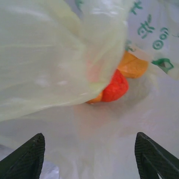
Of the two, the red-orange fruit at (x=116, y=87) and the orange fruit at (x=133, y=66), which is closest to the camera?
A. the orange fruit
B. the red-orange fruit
B.
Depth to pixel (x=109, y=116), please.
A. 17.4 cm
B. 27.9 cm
B.
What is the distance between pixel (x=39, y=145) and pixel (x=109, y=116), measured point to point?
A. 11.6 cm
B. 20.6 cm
B.
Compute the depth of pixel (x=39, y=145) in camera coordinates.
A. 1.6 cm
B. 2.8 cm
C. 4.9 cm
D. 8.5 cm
D.
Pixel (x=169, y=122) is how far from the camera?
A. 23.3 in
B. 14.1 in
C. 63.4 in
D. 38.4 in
B.
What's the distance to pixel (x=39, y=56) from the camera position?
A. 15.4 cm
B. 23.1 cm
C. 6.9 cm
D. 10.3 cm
B.
